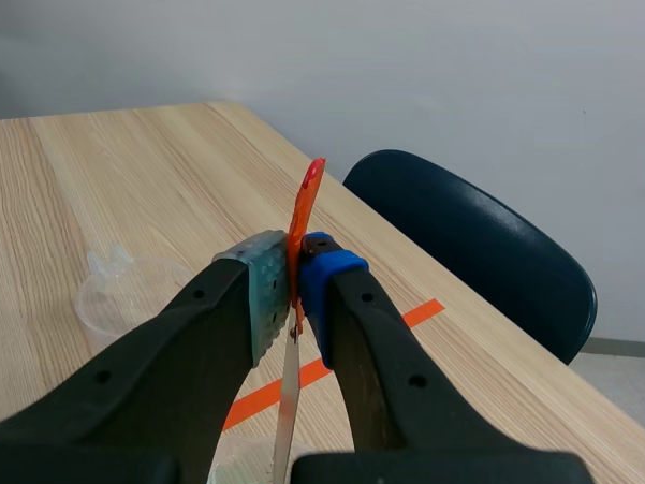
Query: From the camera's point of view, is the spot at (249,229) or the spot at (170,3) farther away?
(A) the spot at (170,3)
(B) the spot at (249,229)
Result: A
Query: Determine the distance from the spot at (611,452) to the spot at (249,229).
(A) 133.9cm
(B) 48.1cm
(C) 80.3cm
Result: B
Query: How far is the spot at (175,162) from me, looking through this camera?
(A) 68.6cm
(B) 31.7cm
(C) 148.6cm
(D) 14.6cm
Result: A
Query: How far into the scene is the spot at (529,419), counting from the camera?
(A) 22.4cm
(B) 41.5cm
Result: B
